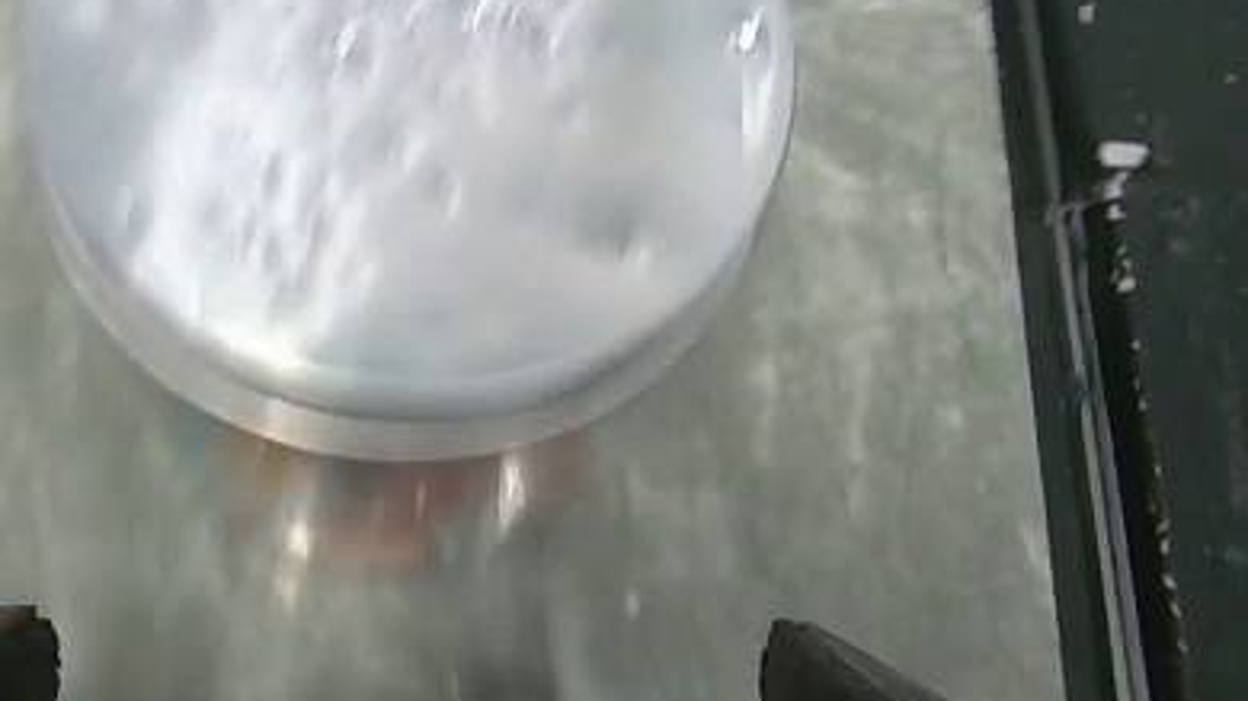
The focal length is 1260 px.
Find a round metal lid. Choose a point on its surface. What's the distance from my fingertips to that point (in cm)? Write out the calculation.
Where the fingertips would meet: at (406, 650), depth ~ 14.9 cm
Round metal lid: at (414, 59), depth ~ 13.2 cm
Forward = object depth - fingertip depth = 13.2 - 14.9 = -1.7 cm
Right of the fingertips ~ 0.1 cm
Down from the fingertips ~ -6.4 cm
Total distance = sqrt(forward**2 + right**2 + down**2) = sqrt((-1.7)**2 + 0.1**2 + (-6.4)**2) = 6.6 cm
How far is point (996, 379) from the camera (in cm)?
24.3
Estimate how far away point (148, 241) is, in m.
0.125
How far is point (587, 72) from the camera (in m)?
0.133
